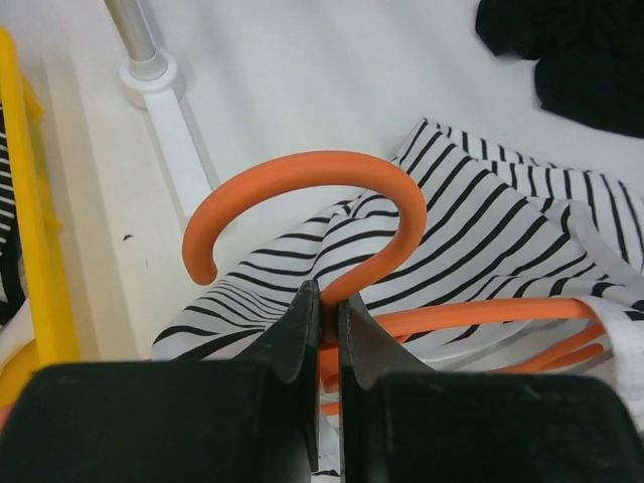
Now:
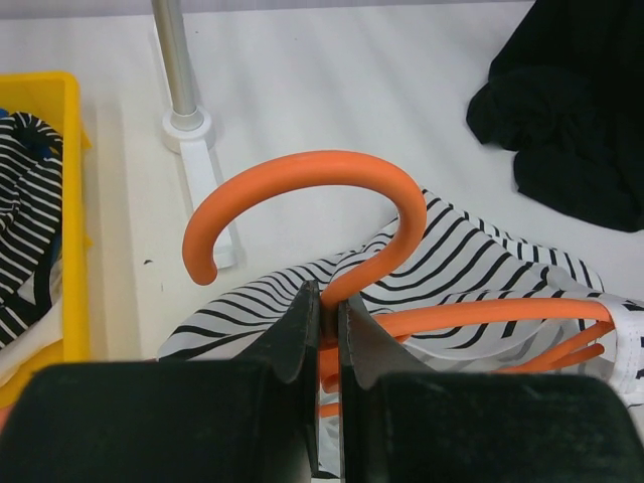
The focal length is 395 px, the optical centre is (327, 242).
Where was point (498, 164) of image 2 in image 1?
[516, 78]
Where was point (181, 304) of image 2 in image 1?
[169, 278]
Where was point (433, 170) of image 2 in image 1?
[440, 94]
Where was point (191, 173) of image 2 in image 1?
[162, 130]
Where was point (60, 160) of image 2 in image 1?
[4, 132]
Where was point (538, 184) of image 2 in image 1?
[565, 97]
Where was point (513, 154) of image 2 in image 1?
[534, 64]
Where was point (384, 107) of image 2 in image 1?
[378, 24]
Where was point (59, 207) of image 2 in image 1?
[11, 187]
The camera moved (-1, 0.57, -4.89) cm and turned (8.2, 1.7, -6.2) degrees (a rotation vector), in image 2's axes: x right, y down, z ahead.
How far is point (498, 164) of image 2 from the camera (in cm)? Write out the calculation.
In image 1: (516, 78)
Lens distortion: small
With the camera's turn undone = (516, 78) rotated by (-8.2, -1.7, 6.2) degrees = (507, 162)
Shift in x = 507 - 498 = 9 px, too small to triangulate
Estimated depth ≈ 51.6 cm
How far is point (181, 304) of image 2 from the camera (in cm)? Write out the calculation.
In image 1: (169, 278)
Lens distortion: small
With the camera's turn undone = (169, 278) rotated by (-8.2, -1.7, 6.2) degrees = (146, 318)
Shift in x = 146 - 181 = -35 px
Pixels from centre = 146 - 327 = -181 px
Depth = (focal length · move right - pixels from centre · move ahead) / shift = (395 · (-1) - (-181) · (-4.89)) / (-35) = (-395 - 885.09) / (-35) = -1280.09 / (-35) = 36.6 cm
